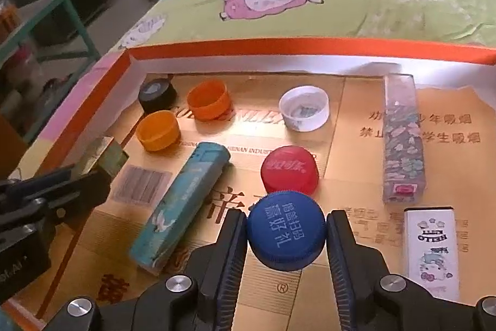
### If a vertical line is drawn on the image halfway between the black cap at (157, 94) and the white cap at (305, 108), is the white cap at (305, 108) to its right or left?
Right

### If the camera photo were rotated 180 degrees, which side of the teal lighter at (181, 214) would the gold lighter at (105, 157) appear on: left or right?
Right

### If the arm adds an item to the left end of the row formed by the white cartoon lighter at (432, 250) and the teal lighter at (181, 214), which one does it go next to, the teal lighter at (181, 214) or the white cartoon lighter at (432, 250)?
The teal lighter

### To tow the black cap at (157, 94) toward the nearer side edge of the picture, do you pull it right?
No

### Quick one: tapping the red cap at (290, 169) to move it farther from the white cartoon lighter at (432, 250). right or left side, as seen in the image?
Right

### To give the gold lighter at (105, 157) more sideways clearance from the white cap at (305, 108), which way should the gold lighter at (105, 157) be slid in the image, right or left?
Left

